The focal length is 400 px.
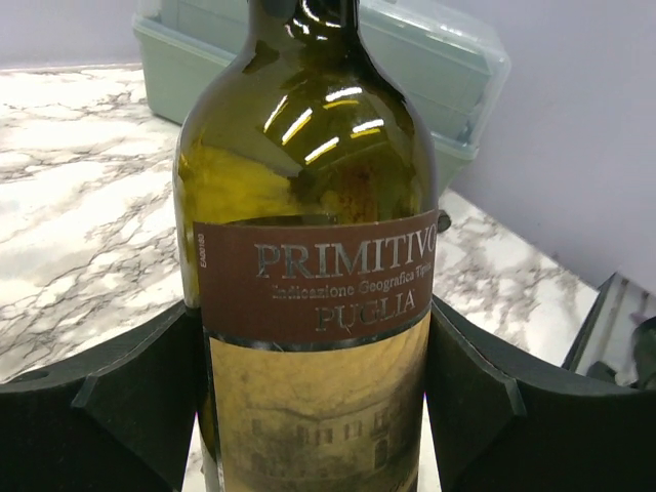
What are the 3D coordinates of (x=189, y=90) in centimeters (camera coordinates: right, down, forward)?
(-17.4, -19.5, 48.7)

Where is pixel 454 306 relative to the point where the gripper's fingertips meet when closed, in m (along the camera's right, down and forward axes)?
(0.140, 0.042, 0.285)

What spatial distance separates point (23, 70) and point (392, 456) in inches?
26.24

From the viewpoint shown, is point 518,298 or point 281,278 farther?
point 518,298

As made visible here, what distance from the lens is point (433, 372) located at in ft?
0.39

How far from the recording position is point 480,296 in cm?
45.8

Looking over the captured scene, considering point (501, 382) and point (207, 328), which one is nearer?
point (501, 382)

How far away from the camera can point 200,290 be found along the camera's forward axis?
0.10 m

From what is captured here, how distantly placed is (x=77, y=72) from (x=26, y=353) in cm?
46.3

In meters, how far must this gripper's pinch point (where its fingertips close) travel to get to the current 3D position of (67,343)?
0.23

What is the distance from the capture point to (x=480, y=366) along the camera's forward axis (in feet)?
0.27

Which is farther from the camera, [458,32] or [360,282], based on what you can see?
[458,32]

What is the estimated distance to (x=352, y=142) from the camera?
0.289 ft

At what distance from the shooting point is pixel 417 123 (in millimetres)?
104

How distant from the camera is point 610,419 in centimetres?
4.7

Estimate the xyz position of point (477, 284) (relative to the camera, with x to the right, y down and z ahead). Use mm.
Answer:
(172, 39, 472)

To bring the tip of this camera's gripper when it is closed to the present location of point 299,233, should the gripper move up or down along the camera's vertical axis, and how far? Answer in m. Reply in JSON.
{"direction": "up", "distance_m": 0.023}

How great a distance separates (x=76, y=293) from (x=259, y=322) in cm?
29.3

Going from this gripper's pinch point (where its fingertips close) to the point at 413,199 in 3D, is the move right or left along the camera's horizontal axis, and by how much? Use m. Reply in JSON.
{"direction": "right", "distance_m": 0.026}

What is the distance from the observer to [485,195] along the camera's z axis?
650 mm

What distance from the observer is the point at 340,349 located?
3.58 inches

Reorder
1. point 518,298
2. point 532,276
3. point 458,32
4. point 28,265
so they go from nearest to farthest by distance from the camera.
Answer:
point 28,265 → point 458,32 → point 518,298 → point 532,276

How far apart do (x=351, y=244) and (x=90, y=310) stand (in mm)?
296

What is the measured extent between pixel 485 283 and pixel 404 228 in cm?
42.2

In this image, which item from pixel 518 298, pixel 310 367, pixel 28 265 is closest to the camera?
pixel 310 367

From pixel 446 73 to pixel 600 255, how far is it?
1.201ft

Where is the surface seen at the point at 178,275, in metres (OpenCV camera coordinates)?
(-0.136, 0.022, 0.357)
